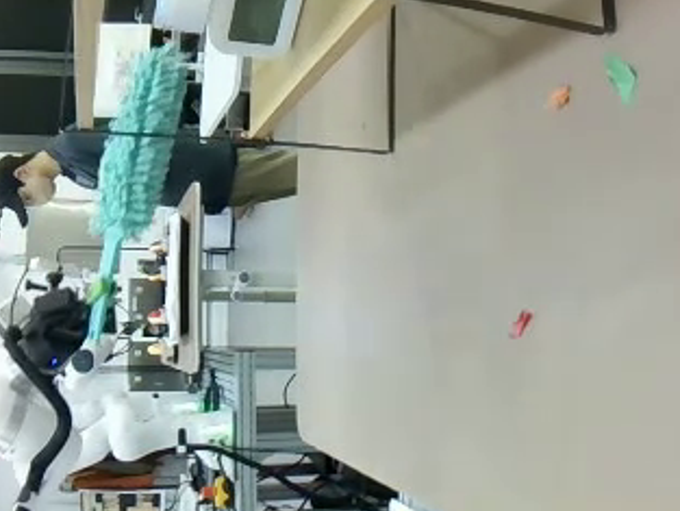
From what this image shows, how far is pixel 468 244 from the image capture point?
0.686 m

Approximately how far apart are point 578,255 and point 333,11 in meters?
0.247

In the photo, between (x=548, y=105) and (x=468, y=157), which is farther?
(x=468, y=157)

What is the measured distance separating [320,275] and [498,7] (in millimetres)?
689

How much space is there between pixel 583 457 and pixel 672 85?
0.846ft

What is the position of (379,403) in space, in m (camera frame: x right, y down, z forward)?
(0.044, 0.170, 0.881)

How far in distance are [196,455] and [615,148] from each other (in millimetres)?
2390

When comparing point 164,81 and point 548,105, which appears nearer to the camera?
point 548,105

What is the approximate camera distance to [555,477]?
1.769 feet

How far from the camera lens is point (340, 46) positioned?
1.770 ft

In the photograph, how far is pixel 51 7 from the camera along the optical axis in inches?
216.79

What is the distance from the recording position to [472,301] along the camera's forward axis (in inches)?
26.61

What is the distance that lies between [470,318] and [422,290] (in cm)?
10.5

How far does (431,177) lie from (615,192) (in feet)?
0.964

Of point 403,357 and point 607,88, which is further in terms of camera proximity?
point 403,357

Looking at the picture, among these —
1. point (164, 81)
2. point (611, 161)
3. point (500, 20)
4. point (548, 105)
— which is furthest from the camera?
point (164, 81)

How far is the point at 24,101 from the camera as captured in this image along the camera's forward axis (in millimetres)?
5944

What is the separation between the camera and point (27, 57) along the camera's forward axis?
5.747 metres

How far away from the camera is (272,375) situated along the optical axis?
2.918m

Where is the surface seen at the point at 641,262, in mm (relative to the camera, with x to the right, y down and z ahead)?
(188, 3, 460)

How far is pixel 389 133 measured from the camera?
2.878 feet

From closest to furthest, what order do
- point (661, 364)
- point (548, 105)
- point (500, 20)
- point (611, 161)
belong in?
point (661, 364) < point (611, 161) < point (548, 105) < point (500, 20)

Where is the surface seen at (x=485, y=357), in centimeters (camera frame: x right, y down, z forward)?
(12.4, 8.7, 64.9)
